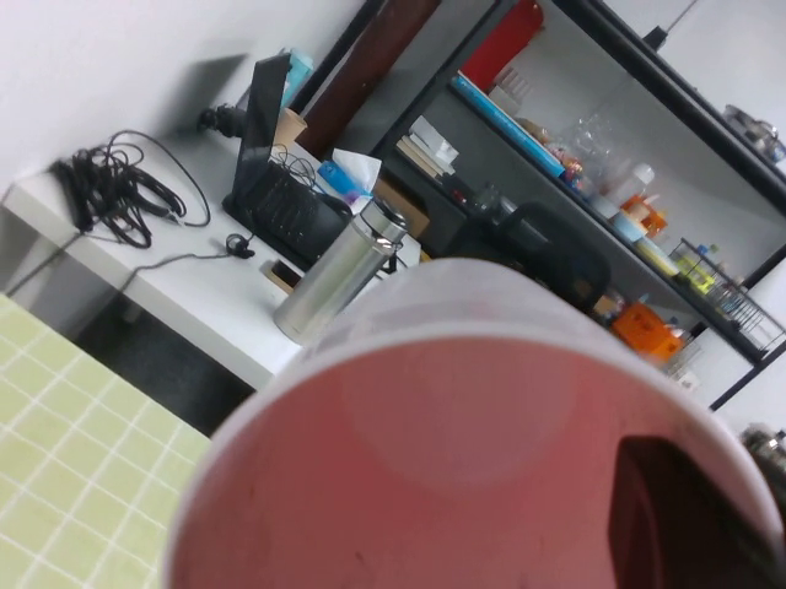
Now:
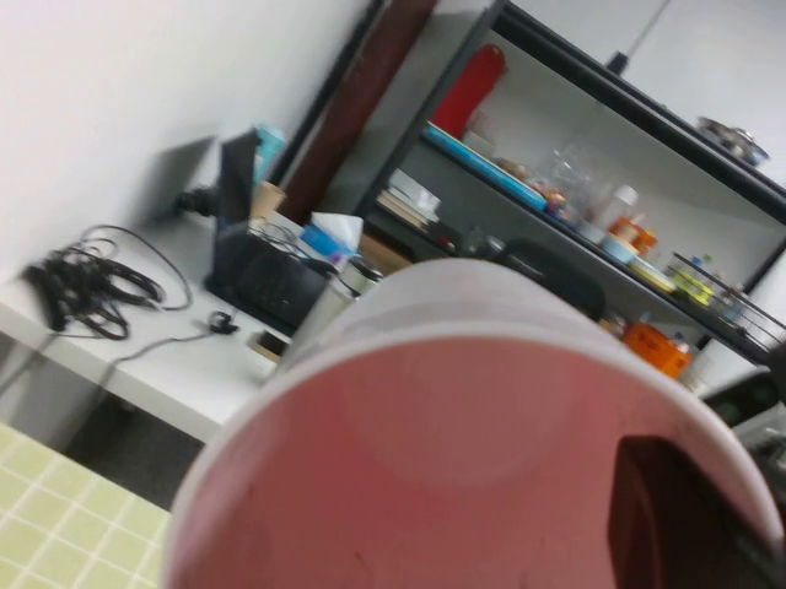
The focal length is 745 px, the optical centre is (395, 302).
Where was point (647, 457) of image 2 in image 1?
on the gripper
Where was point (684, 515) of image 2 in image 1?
on the gripper
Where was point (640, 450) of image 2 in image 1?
on the gripper
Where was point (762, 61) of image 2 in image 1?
out of view
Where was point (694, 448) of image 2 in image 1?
on the gripper
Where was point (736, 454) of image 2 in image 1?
on the gripper
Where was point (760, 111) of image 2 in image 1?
out of view
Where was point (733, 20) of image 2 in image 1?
out of view
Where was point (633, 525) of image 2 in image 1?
on the gripper
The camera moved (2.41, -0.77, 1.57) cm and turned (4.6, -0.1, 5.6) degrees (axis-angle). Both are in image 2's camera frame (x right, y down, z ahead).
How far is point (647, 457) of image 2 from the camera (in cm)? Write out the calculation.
In image 1: it moves with the camera, so can't triangulate
Depth by eye ≈ 10.4 cm
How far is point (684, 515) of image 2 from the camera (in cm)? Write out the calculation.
In image 1: it moves with the camera, so can't triangulate
Depth by eye ≈ 8.7 cm
